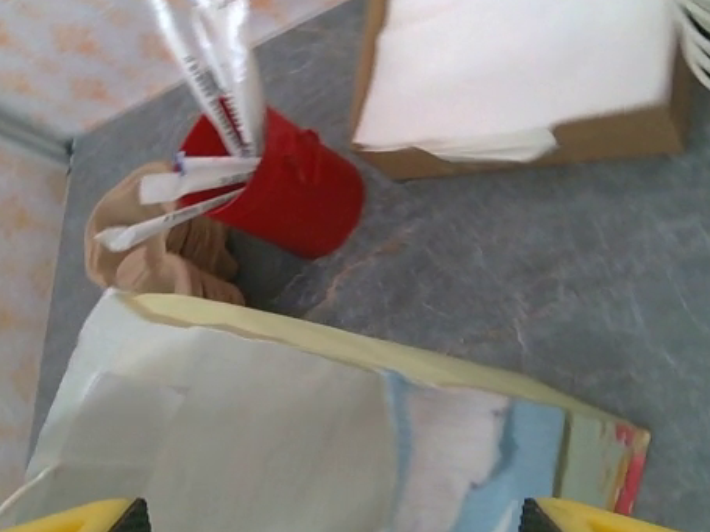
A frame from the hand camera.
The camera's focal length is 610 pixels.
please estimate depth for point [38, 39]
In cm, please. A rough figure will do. 68
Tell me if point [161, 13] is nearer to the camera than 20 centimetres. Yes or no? no
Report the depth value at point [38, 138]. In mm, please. 842
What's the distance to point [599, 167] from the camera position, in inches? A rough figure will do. 15
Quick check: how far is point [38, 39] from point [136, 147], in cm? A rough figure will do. 15
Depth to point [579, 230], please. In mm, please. 388
